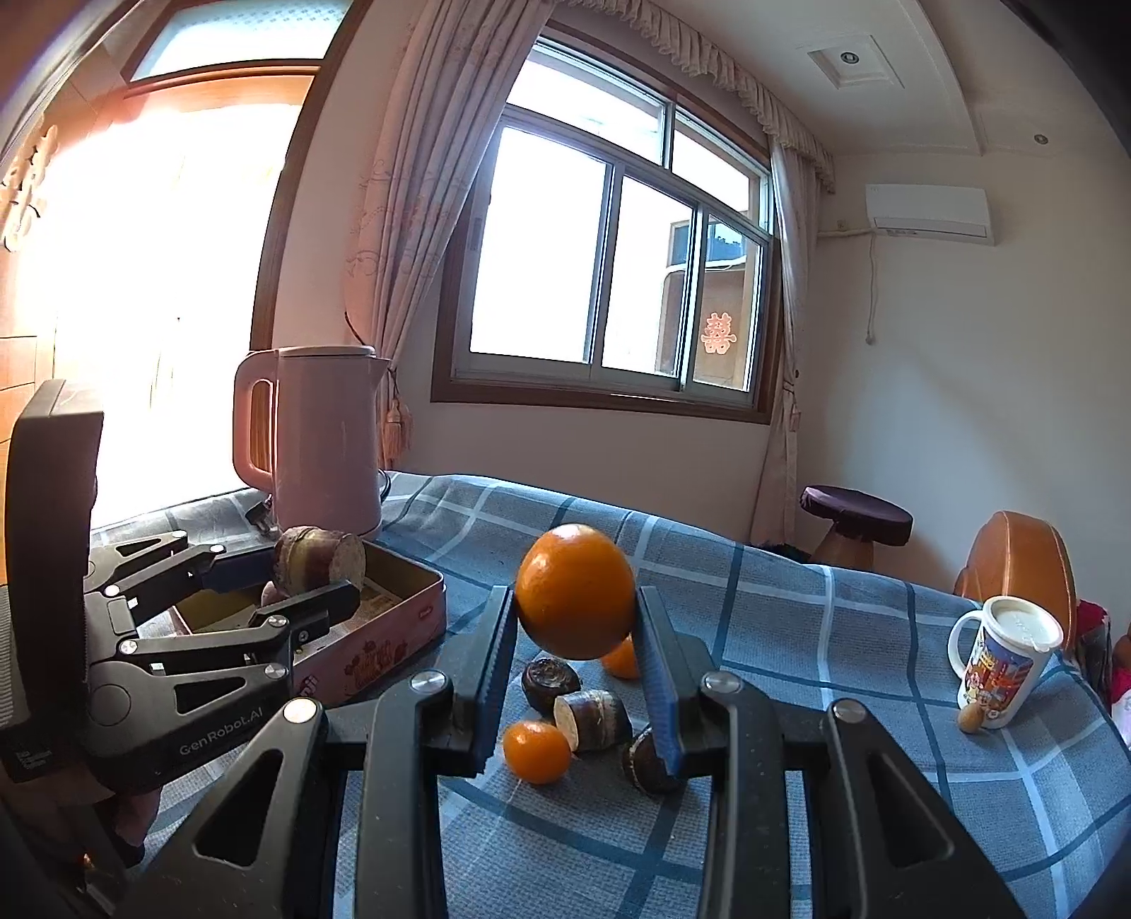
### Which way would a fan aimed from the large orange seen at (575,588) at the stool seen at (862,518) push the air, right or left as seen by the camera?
right

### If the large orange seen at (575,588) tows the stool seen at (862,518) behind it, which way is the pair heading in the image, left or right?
left

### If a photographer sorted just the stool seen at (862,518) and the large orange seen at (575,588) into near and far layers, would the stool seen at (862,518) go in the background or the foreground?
the background

